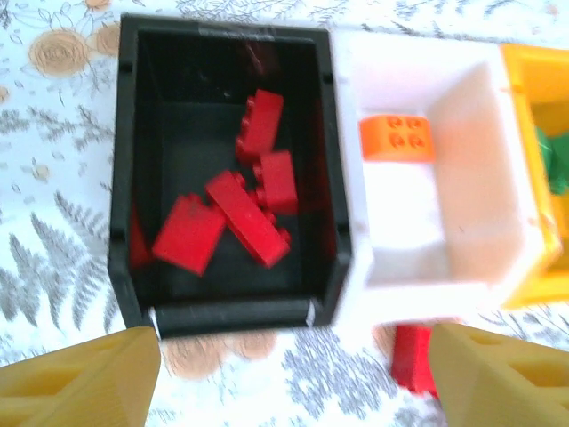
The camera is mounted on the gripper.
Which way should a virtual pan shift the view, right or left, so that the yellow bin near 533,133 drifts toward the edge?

left

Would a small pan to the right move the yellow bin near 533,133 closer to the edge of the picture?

no

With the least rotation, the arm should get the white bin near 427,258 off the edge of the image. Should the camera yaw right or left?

left

